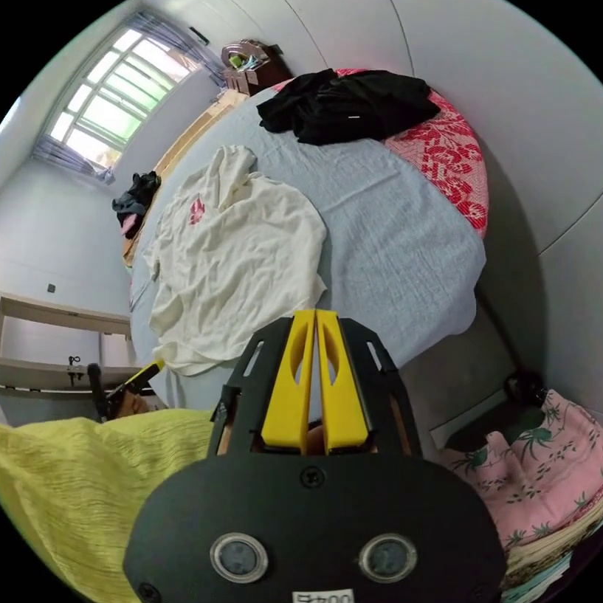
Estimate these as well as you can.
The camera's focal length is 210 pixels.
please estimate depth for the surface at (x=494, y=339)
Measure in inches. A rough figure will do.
41

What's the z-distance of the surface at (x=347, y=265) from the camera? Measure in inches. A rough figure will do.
17

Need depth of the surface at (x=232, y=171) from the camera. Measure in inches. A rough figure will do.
26

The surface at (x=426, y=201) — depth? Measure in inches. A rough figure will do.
14

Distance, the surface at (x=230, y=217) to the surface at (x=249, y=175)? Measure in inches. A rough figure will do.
7

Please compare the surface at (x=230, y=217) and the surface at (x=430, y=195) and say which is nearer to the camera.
surface at (x=430, y=195)

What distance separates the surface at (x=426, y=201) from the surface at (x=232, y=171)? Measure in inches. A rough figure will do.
26

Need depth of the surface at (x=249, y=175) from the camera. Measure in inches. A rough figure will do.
24

